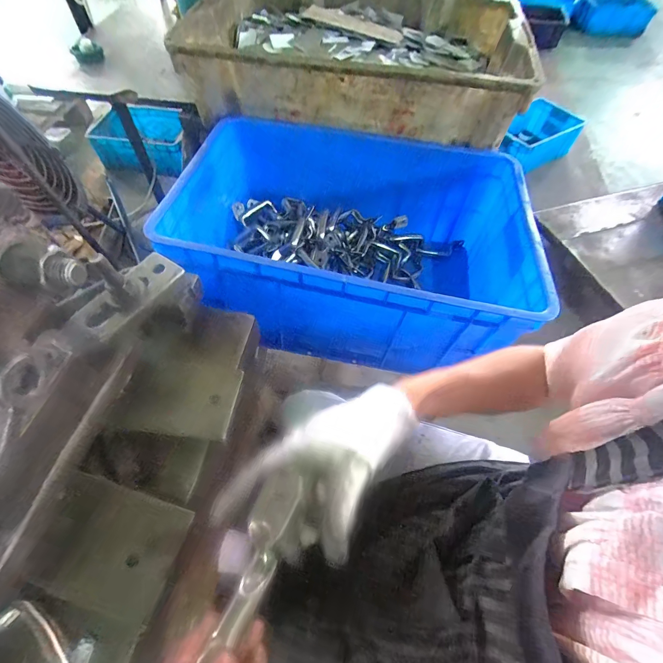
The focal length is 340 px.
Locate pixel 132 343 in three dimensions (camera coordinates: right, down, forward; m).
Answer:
(-0.207, 0.012, 0.358)

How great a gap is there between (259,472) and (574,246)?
152.4 centimetres

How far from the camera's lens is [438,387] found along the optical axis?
274mm

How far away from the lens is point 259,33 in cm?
70.0

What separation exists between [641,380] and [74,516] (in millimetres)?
451

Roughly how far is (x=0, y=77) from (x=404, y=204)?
88.75 inches

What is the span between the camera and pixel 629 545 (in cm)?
19.0

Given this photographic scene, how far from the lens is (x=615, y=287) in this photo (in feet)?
4.113

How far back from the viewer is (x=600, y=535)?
0.665ft

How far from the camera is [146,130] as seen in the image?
1.927 meters

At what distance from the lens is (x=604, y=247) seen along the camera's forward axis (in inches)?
51.61

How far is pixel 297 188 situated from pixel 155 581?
672 mm

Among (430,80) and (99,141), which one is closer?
(430,80)

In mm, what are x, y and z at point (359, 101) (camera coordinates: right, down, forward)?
(47, -388, 582)

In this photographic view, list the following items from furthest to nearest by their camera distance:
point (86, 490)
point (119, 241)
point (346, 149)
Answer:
point (119, 241) > point (346, 149) > point (86, 490)

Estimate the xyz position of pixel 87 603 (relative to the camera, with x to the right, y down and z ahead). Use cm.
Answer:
(-18.8, 21.0, 26.6)

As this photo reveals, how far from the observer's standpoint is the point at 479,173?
59.1cm

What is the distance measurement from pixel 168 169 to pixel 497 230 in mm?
1689

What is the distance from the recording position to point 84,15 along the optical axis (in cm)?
87.4

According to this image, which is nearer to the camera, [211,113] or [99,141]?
[211,113]

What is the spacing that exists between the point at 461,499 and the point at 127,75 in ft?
3.545

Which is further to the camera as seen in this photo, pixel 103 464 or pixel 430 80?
pixel 430 80

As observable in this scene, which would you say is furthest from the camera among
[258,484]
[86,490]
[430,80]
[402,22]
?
[402,22]
